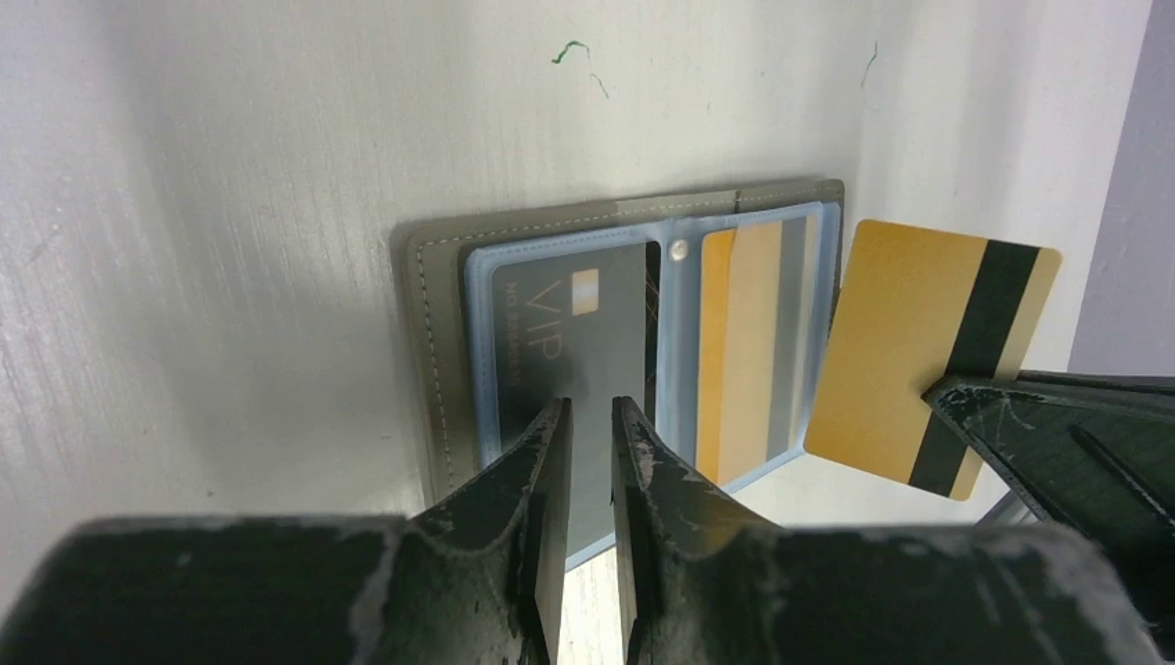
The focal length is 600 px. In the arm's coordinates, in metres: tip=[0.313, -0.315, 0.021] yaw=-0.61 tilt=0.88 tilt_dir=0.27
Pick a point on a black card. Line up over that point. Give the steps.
Black card: at (572, 308)
Spot straight below the gripper: (574, 402)
Gap right in the image ≈ -0.001 m
Gap up in the image ≈ 0.024 m
Image right, in the arm's axes = (cos(yaw), sin(yaw)) = (cos(-0.61), sin(-0.61)) = (0.820, -0.573)
Image up, in the arm's axes = (-sin(yaw), cos(yaw)) = (0.573, 0.820)
Move = gap right * image right + gap up * image up = -0.001 * (0.820, -0.573) + 0.024 * (0.573, 0.820) = (0.013, 0.020) m
Target = tip + move = (0.313, -0.315) + (0.013, 0.020) = (0.326, -0.295) m
Distance to move = sqrt(0.013^2 + 0.020^2) = 0.024 m
Lined up already (within 0.02 m)? 0.024 >= 0.02, so no
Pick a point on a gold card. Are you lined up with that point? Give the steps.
Gold card: at (944, 291)
Spot straight below the gripper: (574, 402)
Gap right in the image ≈ 0.102 m
Gap up in the image ≈ 0.023 m
Image right, in the arm's axes = (cos(yaw), sin(yaw)) = (cos(-0.61), sin(-0.61)) = (0.820, -0.573)
Image up, in the arm's axes = (-sin(yaw), cos(yaw)) = (0.573, 0.820)
Move = gap right * image right + gap up * image up = 0.102 * (0.820, -0.573) + 0.023 * (0.573, 0.820) = (0.097, -0.040) m
Target = tip + move = (0.313, -0.315) + (0.097, -0.040) = (0.410, -0.355) m
Distance to move = sqrt(0.097^2 + (-0.040)^2) = 0.105 m
Lined up (within 0.02 m)? 0.105 >= 0.02, so no
